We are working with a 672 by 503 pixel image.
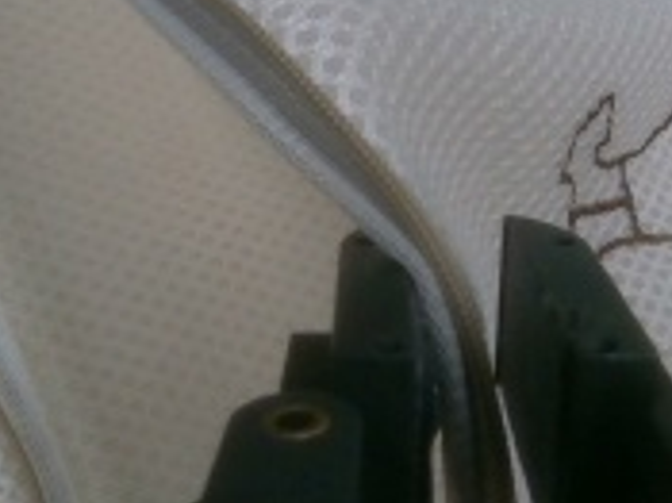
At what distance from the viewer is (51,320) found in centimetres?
16.1

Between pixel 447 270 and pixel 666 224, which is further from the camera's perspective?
pixel 666 224

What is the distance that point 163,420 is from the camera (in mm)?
161

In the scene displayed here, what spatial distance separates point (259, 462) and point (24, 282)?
0.110 metres

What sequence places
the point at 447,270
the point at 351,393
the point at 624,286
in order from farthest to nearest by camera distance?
the point at 624,286 > the point at 447,270 > the point at 351,393

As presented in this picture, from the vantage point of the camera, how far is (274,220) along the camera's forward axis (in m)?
0.179

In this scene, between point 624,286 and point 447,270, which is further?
point 624,286

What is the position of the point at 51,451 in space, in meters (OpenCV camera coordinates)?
(-0.051, 0.036, 0.154)

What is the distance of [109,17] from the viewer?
184 millimetres

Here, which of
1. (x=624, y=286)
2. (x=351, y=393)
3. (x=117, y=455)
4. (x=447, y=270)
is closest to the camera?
(x=351, y=393)

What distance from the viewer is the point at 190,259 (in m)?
0.172

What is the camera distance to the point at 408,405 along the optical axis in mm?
77

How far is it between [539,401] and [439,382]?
1.3 centimetres

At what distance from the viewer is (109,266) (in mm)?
167

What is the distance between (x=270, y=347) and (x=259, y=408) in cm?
9.7

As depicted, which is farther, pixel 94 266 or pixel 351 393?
pixel 94 266

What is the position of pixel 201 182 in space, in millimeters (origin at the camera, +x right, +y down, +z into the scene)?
(-28, -15, 178)

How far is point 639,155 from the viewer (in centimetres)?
21.1

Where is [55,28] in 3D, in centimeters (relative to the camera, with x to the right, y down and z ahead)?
(-6.0, -4.8, 18.0)

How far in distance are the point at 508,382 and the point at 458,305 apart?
0.010 metres

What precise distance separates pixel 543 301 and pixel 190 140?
0.113 m

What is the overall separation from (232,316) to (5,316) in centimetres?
4.2

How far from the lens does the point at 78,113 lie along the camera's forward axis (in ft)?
0.577
